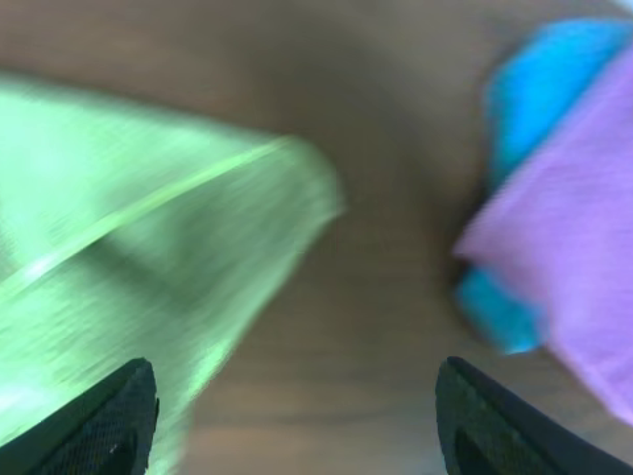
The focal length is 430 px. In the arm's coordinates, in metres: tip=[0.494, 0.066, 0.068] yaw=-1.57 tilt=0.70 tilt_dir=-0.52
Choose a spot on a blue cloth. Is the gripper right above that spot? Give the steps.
Blue cloth: at (538, 86)
Spot straight below the gripper: (211, 356)
Gap right in the picture ~ 0.158 m
Gap up in the picture ~ 0.133 m
Picture right, in the arm's axes = (cos(yaw), sin(yaw)) = (cos(-1.57), sin(-1.57)) = (0.001, -1.000)
Picture up, in the arm's axes = (-sin(yaw), cos(yaw)) = (1.000, 0.001)
Move = gap right * picture right + gap up * picture up = 0.158 * (0.001, -1.000) + 0.133 * (1.000, 0.001) = (0.133, -0.158) m
Goal = tip + move = (0.494, 0.066) + (0.133, -0.158) = (0.627, -0.092) m
Distance to move = sqrt(0.133**2 + (-0.158)**2) = 0.207 m
Lined up (within 0.02 m)? 0.207 >= 0.02, so no
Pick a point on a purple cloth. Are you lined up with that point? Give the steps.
Purple cloth: at (591, 235)
Spot straight below the gripper: (211, 356)
Gap right in the picture ~ 0.170 m
Gap up in the picture ~ 0.054 m
Picture right, in the arm's axes = (cos(yaw), sin(yaw)) = (cos(-1.57), sin(-1.57)) = (0.001, -1.000)
Picture up, in the arm's axes = (-sin(yaw), cos(yaw)) = (1.000, 0.001)
Move = gap right * picture right + gap up * picture up = 0.170 * (0.001, -1.000) + 0.054 * (1.000, 0.001) = (0.054, -0.170) m
Goal = tip + move = (0.494, 0.066) + (0.054, -0.170) = (0.548, -0.104) m
Distance to move = sqrt(0.054**2 + (-0.170)**2) = 0.178 m
Lined up (within 0.02 m)? 0.178 >= 0.02, so no
